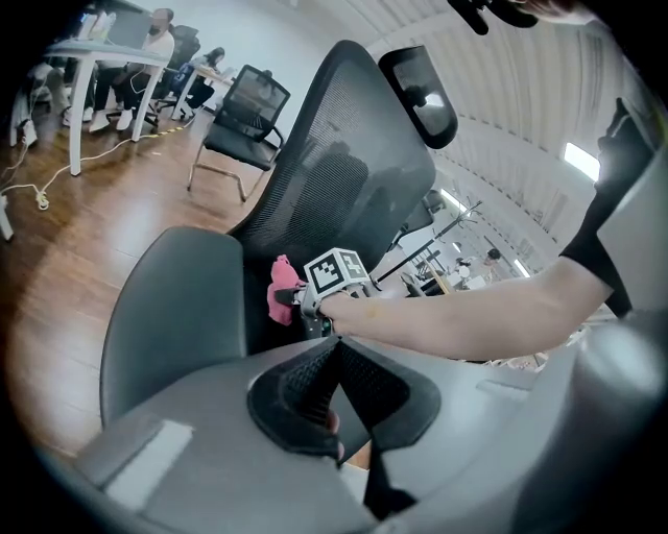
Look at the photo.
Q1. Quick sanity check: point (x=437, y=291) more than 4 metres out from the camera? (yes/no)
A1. no

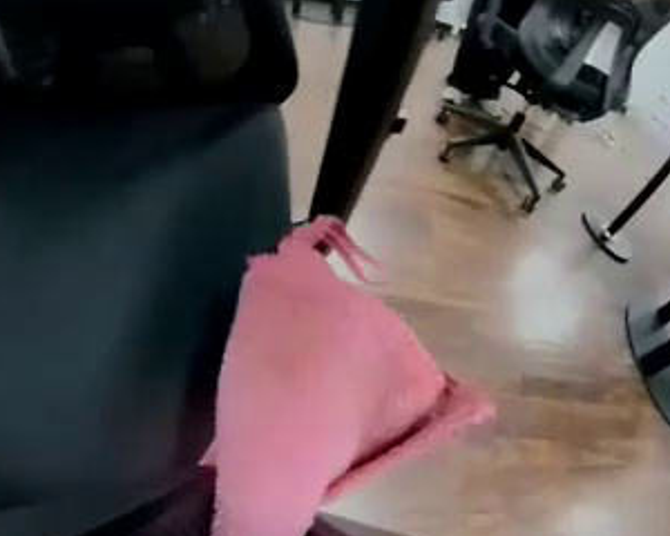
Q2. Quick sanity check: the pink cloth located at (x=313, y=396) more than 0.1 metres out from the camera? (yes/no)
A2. no

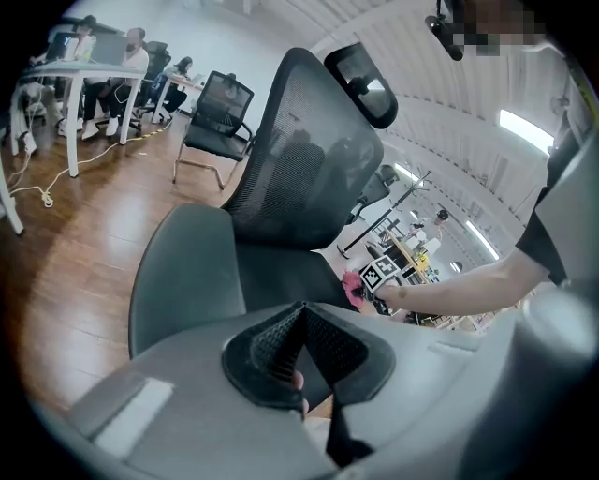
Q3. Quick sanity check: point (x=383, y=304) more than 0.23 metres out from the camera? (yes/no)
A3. yes

